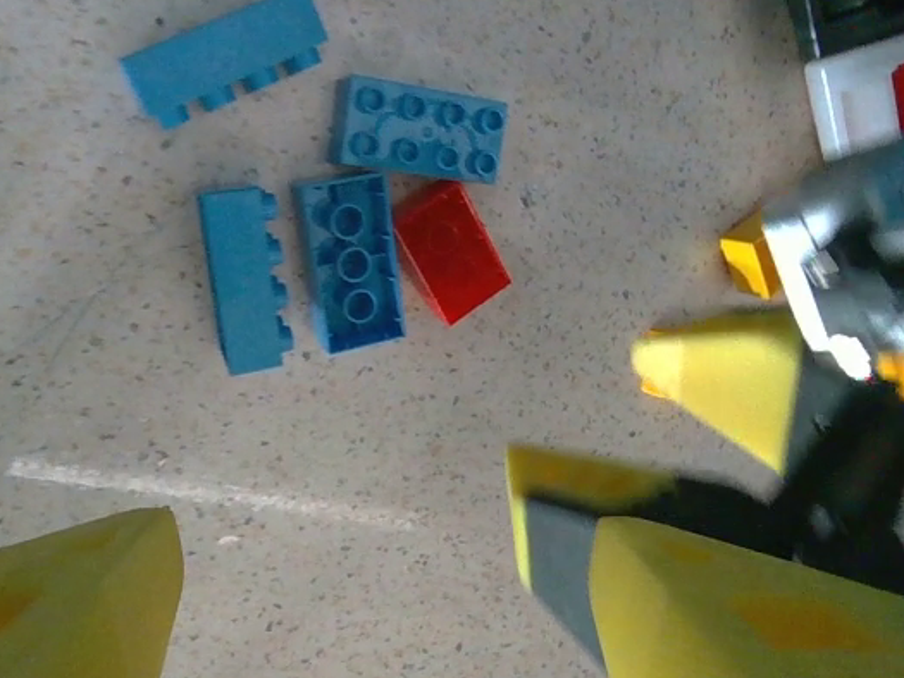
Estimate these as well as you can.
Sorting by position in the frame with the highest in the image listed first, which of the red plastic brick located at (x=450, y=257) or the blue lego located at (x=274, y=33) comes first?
the blue lego

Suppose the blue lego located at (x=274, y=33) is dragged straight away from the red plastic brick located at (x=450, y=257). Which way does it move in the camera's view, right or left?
left

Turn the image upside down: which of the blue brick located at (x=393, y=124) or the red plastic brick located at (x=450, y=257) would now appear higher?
the red plastic brick

